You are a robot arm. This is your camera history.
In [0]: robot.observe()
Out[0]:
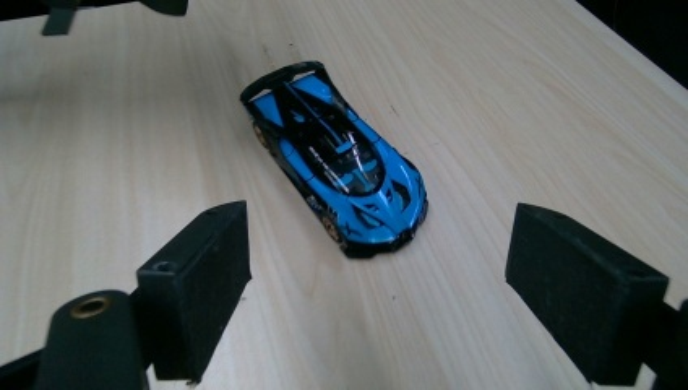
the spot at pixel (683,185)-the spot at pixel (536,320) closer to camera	the spot at pixel (536,320)
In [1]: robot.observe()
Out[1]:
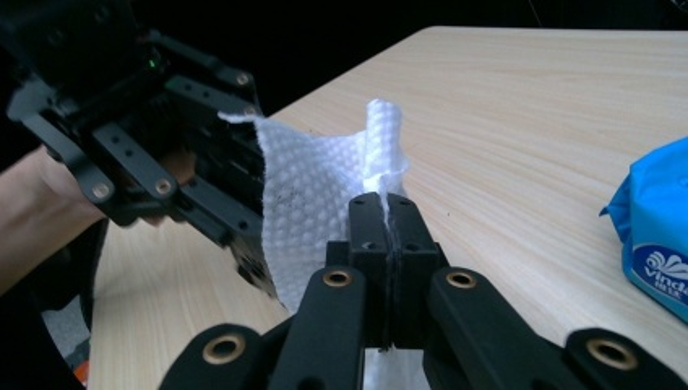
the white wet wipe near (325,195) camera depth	11.0 centimetres
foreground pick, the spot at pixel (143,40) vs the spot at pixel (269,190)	the spot at pixel (269,190)
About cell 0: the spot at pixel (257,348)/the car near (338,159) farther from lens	the car near (338,159)
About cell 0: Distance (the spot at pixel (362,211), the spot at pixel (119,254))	15.2 centimetres
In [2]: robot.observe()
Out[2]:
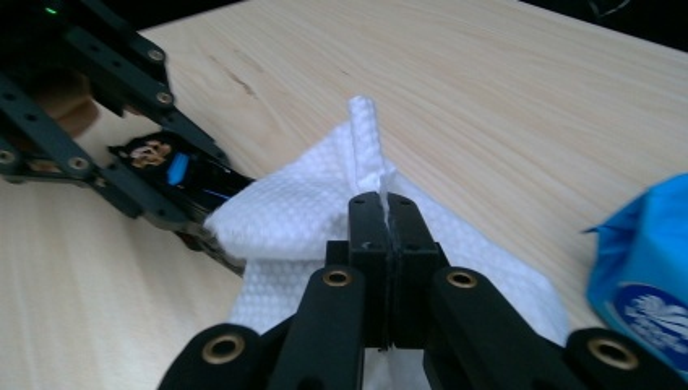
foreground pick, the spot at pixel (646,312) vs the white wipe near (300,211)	the white wipe near (300,211)
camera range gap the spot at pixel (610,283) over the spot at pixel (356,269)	7.4 centimetres
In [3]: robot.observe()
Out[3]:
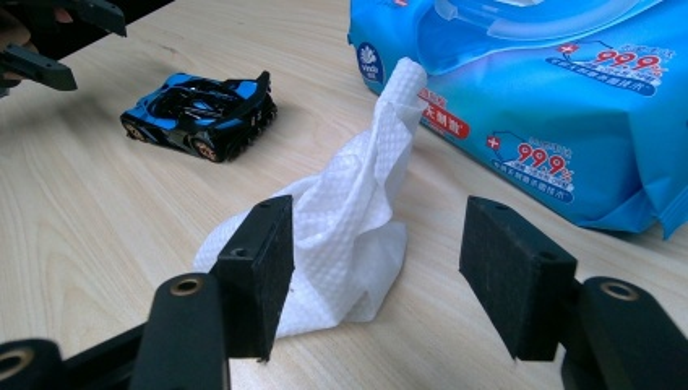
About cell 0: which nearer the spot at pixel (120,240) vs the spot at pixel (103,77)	the spot at pixel (120,240)
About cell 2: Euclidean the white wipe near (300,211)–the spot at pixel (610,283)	13.8 centimetres
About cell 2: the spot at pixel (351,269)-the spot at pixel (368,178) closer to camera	the spot at pixel (351,269)
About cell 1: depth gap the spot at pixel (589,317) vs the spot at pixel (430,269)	10.3 centimetres
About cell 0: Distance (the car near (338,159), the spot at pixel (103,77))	23.1 centimetres
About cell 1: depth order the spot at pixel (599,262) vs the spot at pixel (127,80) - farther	the spot at pixel (599,262)
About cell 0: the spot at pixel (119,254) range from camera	21.6 centimetres
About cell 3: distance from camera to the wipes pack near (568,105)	13.4 centimetres
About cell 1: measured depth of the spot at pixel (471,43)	50.3 centimetres
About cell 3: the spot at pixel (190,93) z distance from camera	26.2 centimetres
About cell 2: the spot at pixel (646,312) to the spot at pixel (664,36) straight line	187.5 centimetres
